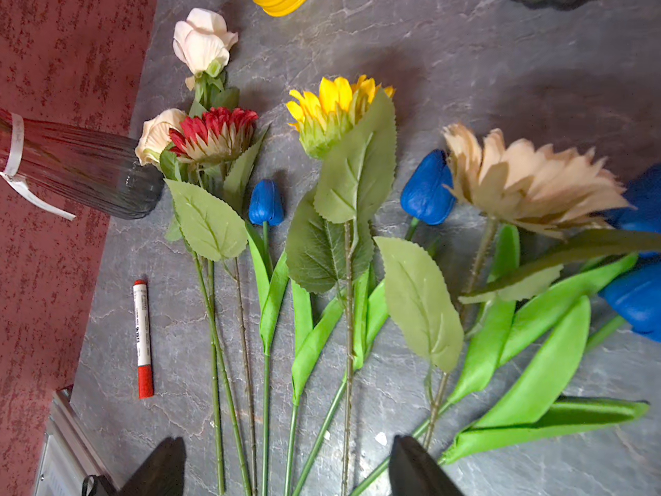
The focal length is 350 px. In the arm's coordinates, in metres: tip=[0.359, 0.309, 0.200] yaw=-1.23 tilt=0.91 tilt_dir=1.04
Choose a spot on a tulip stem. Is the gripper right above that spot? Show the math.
Tulip stem: at (615, 324)
Where the gripper would land: (453, 386)
Error right in the picture ≈ 0.081 m
Error up in the picture ≈ 0.037 m
Picture right, in the arm's axes = (cos(yaw), sin(yaw)) = (cos(-1.23), sin(-1.23)) = (0.334, -0.942)
Picture up, in the arm's axes = (-sin(yaw), cos(yaw)) = (0.942, 0.334)
Move = error right · picture right + error up · picture up = 0.081 · (0.334, -0.942) + 0.037 · (0.942, 0.334) = (0.062, -0.064) m
Goal = tip + move = (0.359, 0.309) + (0.062, -0.064) = (0.421, 0.245) m
Distance to move = √(0.062² + (-0.064)²) = 0.089 m
Lined up (within 0.02 m)? 0.089 ≥ 0.02, so no
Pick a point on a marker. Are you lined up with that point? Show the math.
Marker: at (145, 376)
Where the gripper would land: (453, 386)
Error right in the picture ≈ -0.364 m
Error up in the picture ≈ -0.023 m, ignoring height (the point only appears above the landing spot because of the viewpoint)
Picture right, in the arm's axes = (cos(yaw), sin(yaw)) = (cos(-1.23), sin(-1.23)) = (0.334, -0.942)
Picture up, in the arm's axes = (-sin(yaw), cos(yaw)) = (0.942, 0.334)
Move = error right · picture right + error up · picture up = -0.364 · (0.334, -0.942) + (-0.023) · (0.942, 0.334) = (-0.143, 0.335) m
Goal = tip + move = (0.359, 0.309) + (-0.143, 0.335) = (0.216, 0.644) m
Distance to move = √((-0.143)² + 0.335²) = 0.364 m
Lined up (within 0.02 m)? 0.364 ≥ 0.02, so no
